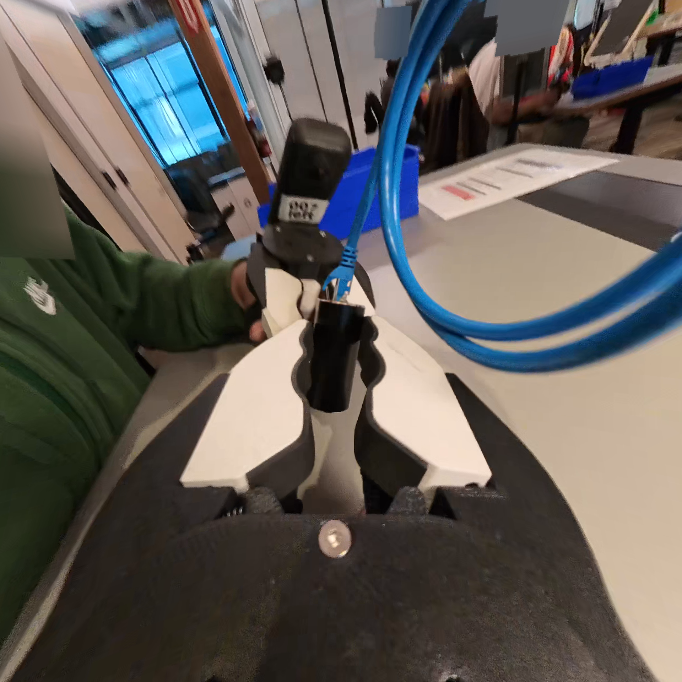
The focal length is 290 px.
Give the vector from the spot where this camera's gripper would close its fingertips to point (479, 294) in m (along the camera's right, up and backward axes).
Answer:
(0.149, 0.041, -0.161)

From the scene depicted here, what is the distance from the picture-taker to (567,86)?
6.329 feet

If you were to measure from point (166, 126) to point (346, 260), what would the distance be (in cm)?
668.6

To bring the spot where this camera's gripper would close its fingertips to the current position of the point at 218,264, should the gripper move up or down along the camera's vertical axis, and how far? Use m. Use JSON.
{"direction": "up", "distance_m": 0.086}

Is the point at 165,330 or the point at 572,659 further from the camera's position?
the point at 165,330

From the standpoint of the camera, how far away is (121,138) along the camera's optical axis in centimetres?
302.2

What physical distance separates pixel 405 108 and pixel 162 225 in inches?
154.89

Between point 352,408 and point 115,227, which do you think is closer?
point 352,408

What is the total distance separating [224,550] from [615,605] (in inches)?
6.84

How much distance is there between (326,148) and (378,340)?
0.155 meters

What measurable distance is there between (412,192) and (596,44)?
2.776 meters

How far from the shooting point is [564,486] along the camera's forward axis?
0.159m

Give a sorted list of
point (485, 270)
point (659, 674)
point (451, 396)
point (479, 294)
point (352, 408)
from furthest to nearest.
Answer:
point (485, 270) > point (479, 294) > point (352, 408) > point (659, 674) > point (451, 396)

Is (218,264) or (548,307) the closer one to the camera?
(548,307)

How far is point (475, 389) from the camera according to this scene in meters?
0.221

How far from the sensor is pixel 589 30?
2.306m

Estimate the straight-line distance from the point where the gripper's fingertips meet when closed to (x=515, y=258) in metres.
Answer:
0.294

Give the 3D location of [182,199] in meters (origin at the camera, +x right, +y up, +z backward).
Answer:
(-2.352, 2.094, -4.233)

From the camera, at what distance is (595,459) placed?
0.539 feet

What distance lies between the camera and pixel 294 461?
7.1 cm

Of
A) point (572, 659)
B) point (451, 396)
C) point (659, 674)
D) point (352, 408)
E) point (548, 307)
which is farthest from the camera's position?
point (548, 307)

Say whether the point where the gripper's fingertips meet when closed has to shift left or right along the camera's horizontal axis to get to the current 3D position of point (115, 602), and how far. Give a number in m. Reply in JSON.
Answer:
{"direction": "left", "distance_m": 0.033}

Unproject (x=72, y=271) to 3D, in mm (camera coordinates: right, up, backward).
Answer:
(-300, 77, -320)

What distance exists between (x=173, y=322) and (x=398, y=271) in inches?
13.86

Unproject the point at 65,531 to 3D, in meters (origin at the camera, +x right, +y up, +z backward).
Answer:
(-0.219, -0.151, -0.227)

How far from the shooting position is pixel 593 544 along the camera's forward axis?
5.45 inches

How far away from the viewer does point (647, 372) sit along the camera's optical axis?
19.3 cm
